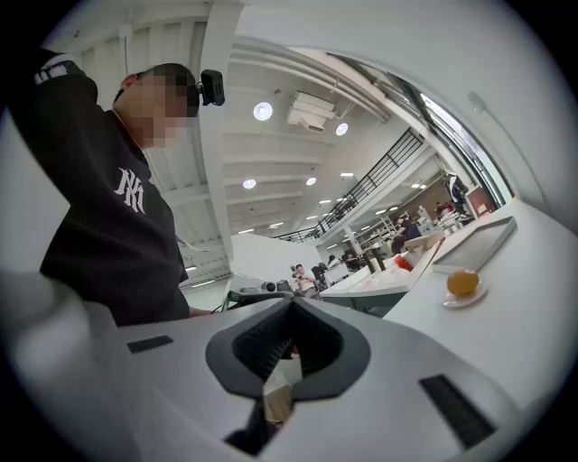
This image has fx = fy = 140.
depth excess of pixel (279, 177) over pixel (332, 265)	1.72 meters
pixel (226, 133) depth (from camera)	3.67 meters
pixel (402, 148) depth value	4.03 meters
